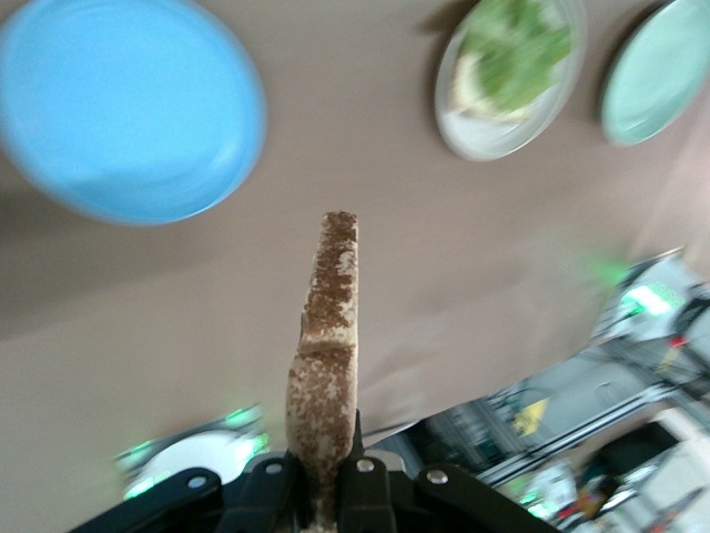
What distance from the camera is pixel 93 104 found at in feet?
1.180

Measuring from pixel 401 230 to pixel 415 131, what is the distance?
138mm

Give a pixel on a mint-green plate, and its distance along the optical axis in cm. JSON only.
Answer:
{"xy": [657, 71], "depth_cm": 62.5}

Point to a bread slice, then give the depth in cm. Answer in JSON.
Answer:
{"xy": [326, 361], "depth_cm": 12.9}

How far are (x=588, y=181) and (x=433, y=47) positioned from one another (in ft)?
1.319

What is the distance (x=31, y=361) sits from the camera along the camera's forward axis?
18.60 inches

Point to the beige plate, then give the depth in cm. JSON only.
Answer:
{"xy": [484, 136], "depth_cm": 55.1}

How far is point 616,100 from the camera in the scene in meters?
0.615

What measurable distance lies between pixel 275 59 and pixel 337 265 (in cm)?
31.8

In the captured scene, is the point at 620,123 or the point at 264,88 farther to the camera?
the point at 620,123

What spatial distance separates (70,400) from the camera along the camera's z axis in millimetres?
522

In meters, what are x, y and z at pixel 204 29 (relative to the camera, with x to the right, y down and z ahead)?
(-0.128, -0.201, 0.355)

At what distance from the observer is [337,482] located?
0.116 meters

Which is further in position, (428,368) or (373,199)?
(428,368)

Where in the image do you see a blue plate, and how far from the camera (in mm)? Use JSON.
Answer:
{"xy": [124, 106], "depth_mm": 370}

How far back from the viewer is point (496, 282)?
765 millimetres

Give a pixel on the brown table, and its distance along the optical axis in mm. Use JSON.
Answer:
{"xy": [166, 322], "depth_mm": 519}

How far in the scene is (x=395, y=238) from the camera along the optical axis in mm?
602

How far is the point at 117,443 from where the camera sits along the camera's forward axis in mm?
595

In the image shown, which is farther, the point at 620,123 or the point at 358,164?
the point at 620,123

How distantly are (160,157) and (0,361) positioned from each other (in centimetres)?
28.8

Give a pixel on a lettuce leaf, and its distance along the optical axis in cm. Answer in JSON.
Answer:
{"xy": [517, 44], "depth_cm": 48.3}

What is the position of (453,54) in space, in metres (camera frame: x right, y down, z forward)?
(0.103, -0.236, 0.466)
